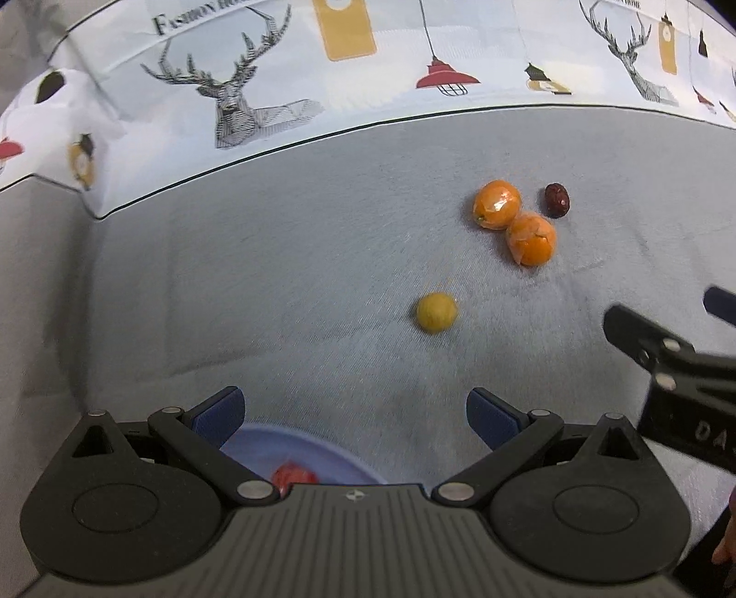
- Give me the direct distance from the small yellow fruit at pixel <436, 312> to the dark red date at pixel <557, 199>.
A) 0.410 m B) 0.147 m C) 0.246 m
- B)
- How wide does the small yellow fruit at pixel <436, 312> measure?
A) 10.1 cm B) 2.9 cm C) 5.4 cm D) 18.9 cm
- B)
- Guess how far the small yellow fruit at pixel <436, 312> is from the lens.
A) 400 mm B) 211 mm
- B)
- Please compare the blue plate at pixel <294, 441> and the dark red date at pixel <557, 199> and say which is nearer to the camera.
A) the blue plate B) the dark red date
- A)
